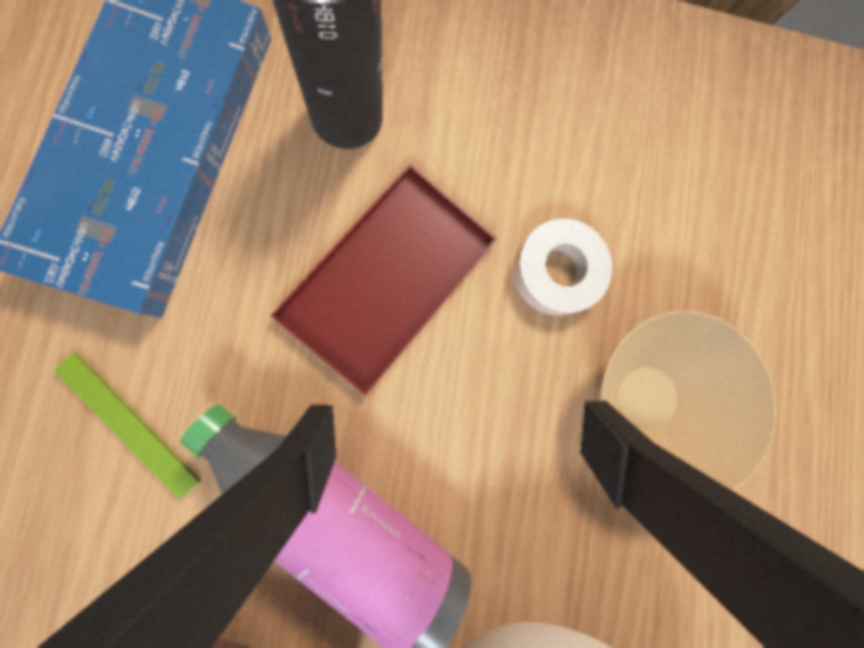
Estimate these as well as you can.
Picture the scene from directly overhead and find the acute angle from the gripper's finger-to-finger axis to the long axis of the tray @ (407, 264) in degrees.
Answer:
49°.
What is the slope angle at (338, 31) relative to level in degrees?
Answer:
90°.
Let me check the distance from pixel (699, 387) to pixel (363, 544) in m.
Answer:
0.256 meters.
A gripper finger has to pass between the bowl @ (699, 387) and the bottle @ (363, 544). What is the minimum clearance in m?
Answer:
0.116 meters.
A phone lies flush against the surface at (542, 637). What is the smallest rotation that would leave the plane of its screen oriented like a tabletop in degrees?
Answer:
74°.
